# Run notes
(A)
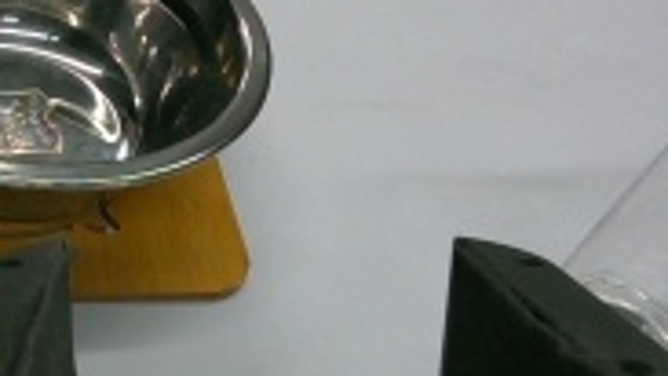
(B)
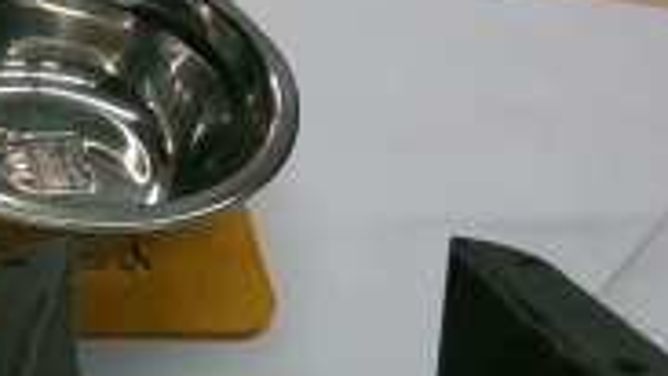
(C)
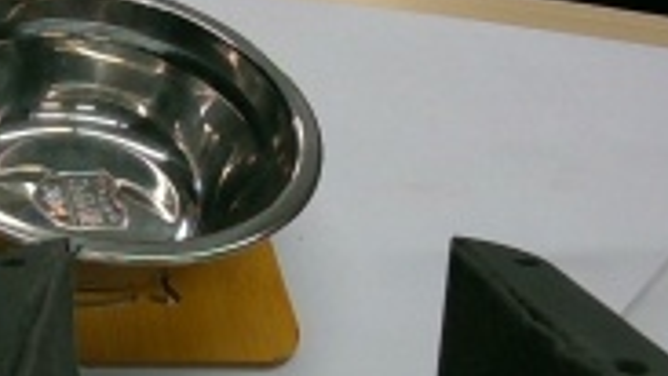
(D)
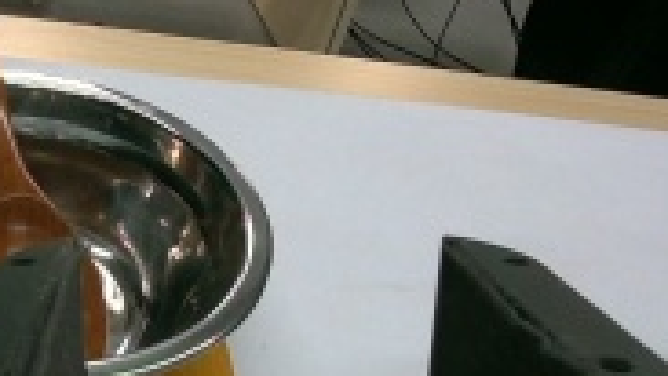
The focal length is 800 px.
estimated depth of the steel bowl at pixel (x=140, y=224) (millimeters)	260
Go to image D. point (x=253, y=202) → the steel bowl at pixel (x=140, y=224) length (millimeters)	44
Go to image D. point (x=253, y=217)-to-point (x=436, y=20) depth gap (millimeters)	2273
